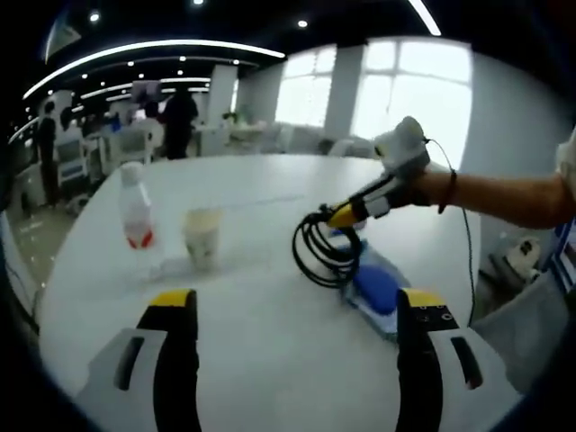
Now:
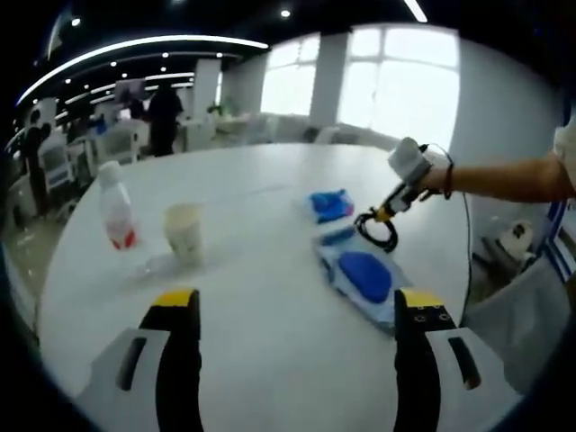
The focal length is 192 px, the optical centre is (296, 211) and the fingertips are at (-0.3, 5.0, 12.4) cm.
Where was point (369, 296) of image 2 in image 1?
[377, 308]
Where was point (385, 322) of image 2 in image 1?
[392, 333]
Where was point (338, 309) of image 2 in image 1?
[345, 319]
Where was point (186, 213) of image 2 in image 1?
[207, 218]
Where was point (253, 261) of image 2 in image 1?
[266, 269]
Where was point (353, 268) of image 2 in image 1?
[362, 280]
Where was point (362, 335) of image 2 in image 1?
[368, 344]
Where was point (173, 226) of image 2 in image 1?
[192, 230]
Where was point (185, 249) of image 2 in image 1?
[202, 253]
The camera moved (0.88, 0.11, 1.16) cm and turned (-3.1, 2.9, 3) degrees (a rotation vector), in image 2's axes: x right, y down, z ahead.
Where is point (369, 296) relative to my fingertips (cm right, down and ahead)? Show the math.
Match in image 1: (377, 308)
Lens distortion: too large to triangulate
Depth by eye ≈ 24.6 cm
Right of the camera ≈ 10.7 cm
Down from the camera ≈ 12.5 cm
Offset = (right, down, depth) − fingertips = (10.7, 12.5, 24.6) − (-0.3, 5.0, 12.4) = (11.0, 7.5, 12.2) cm
Between the fingers? no
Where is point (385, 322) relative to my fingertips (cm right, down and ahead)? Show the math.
Match in image 1: (392, 333)
Lens distortion: too large to triangulate
Depth by eye ≈ 20.0 cm
Right of the camera ≈ 11.7 cm
Down from the camera ≈ 14.6 cm
Offset = (right, down, depth) − fingertips = (11.7, 14.6, 20.0) − (-0.3, 5.0, 12.4) = (12.0, 9.6, 7.6) cm
Between the fingers? no
